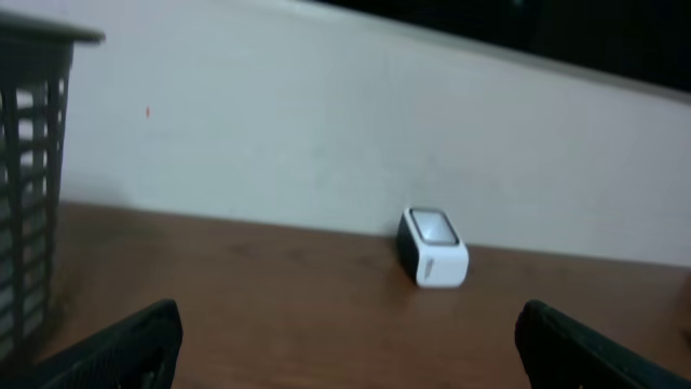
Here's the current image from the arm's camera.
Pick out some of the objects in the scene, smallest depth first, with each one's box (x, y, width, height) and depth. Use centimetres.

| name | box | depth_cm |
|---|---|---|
| gray plastic basket | [0, 12, 104, 351] | 21.6 |
| white black box | [396, 207, 73, 80] | 52.1 |

